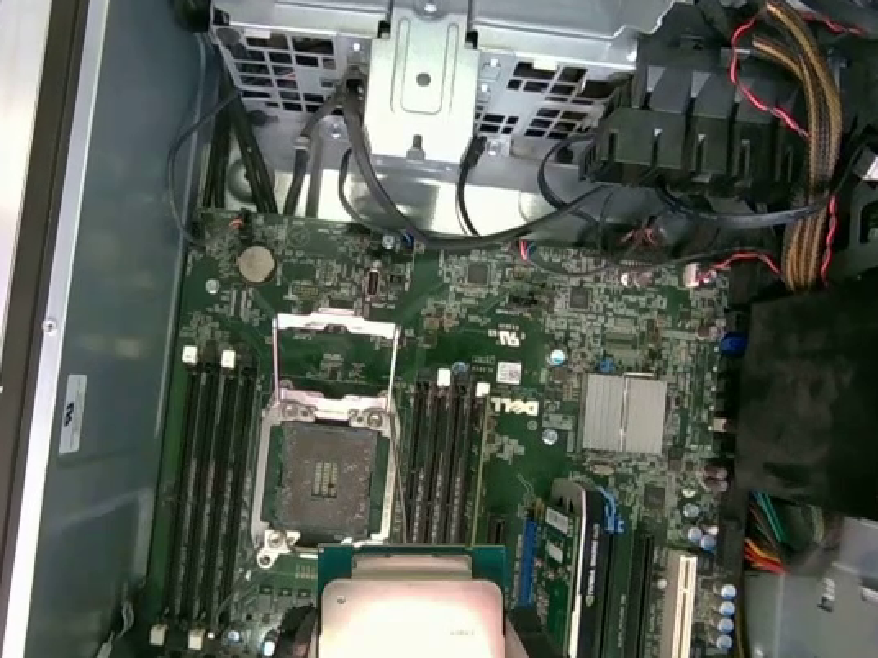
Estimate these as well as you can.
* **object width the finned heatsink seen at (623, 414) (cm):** 4.4
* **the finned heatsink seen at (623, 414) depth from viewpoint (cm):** 35.1
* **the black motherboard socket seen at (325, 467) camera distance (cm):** 35.5
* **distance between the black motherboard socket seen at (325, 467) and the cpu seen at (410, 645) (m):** 0.211
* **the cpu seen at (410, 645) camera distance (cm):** 14.7
